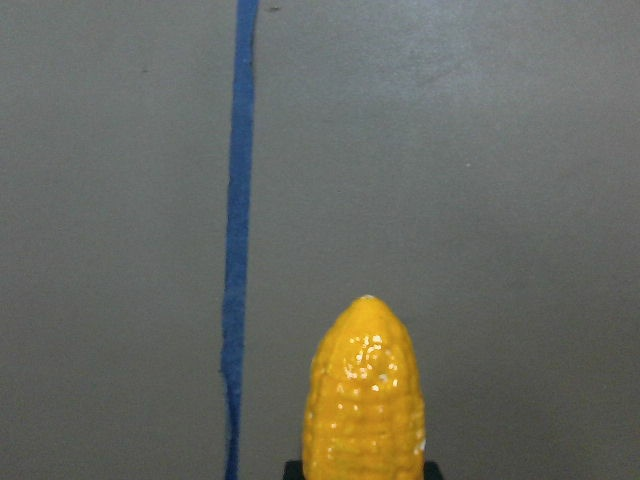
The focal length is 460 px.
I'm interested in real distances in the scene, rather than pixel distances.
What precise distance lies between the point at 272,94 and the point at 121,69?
0.079 metres

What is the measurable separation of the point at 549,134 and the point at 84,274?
0.230 meters

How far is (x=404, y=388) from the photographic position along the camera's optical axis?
0.143 meters

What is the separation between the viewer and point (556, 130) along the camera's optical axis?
211 mm

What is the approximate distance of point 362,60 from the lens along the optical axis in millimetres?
222

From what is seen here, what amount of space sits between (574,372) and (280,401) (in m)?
0.132

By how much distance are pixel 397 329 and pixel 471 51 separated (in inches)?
5.60

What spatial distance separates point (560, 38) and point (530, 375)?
6.12 inches

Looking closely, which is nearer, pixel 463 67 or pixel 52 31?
pixel 463 67

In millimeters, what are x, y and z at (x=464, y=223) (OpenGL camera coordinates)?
(66, 7, -212)

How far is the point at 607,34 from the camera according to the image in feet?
0.700

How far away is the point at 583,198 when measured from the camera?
20.8 cm

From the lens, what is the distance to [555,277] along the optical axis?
0.206m

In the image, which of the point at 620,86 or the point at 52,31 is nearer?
the point at 620,86

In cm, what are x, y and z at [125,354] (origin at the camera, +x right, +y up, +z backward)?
(-9.3, -5.5, -22.0)

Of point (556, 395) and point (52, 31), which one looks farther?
point (52, 31)

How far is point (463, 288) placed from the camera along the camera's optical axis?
0.210m

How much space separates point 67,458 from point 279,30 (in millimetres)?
229

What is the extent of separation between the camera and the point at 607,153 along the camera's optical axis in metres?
0.209

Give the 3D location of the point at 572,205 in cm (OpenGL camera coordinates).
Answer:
(11.3, 1.5, -20.8)

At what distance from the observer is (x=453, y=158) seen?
8.43 inches
